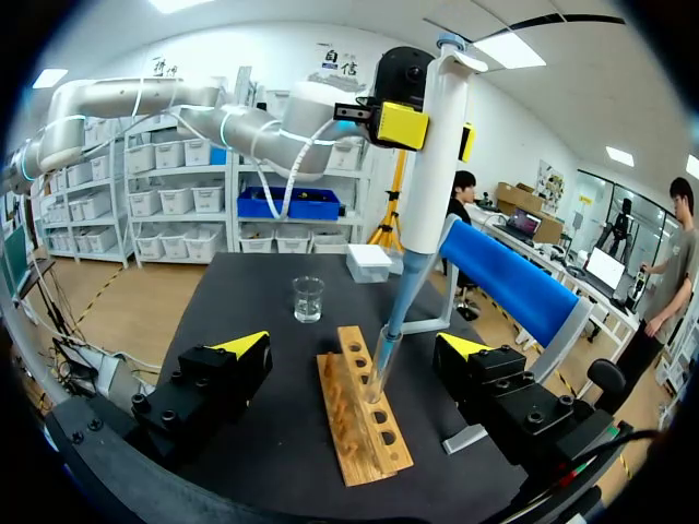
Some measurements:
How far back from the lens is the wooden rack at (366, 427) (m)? 0.209 m or so.
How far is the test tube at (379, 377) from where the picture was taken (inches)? Looks like 8.5 in.
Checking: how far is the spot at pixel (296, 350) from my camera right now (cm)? About 40.1 cm from the camera.
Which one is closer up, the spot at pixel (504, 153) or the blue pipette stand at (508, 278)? It looks like the blue pipette stand at (508, 278) is nearer.
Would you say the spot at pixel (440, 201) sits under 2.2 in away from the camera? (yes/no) no
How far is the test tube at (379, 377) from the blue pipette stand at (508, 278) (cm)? Straight line: 20.5 cm.
